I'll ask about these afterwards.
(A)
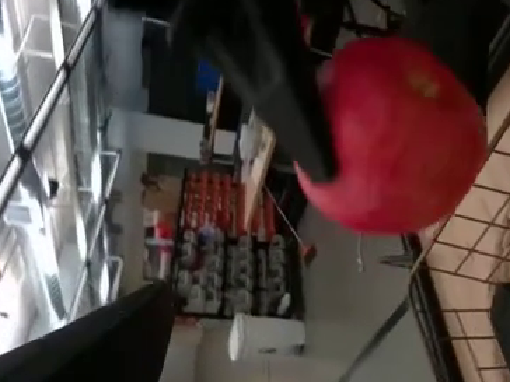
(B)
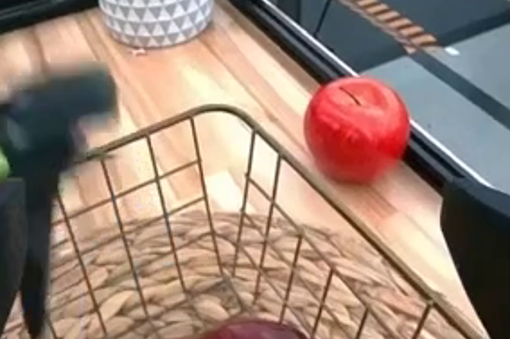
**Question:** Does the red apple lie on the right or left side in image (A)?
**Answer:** right

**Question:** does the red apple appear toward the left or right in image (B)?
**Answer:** right

